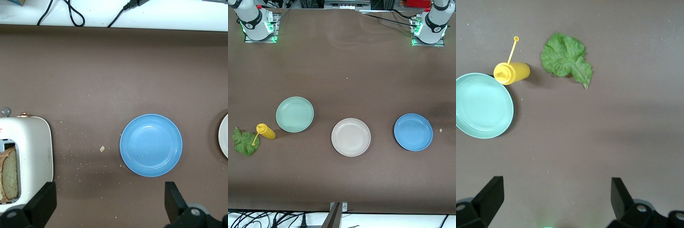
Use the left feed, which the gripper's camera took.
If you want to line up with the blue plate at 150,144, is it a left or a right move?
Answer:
Right.
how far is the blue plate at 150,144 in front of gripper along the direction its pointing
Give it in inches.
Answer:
16.8 inches.
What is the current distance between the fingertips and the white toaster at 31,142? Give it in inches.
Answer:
13.9 inches.
